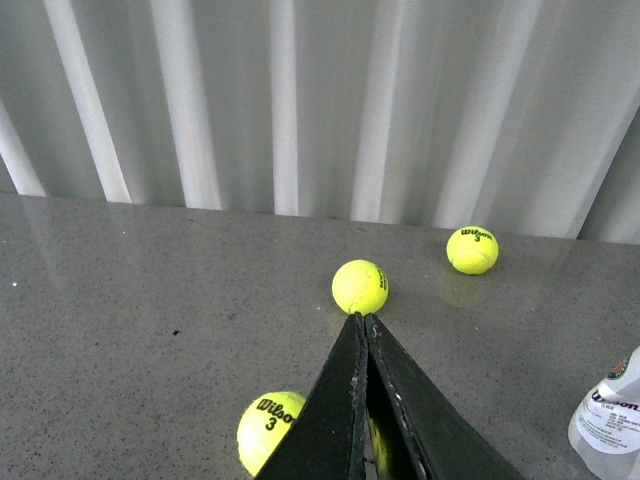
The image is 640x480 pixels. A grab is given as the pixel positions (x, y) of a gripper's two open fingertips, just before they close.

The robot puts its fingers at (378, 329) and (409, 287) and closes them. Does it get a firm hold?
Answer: No

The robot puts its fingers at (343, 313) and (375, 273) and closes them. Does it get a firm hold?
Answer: Yes

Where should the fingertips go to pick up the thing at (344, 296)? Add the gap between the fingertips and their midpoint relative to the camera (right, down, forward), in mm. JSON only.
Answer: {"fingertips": [[332, 279], [389, 302]], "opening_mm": 75, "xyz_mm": [48, 53, 475]}

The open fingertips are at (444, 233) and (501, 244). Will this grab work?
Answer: No

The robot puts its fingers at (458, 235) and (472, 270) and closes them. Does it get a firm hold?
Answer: Yes

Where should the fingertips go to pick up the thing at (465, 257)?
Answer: [[443, 247], [502, 255]]

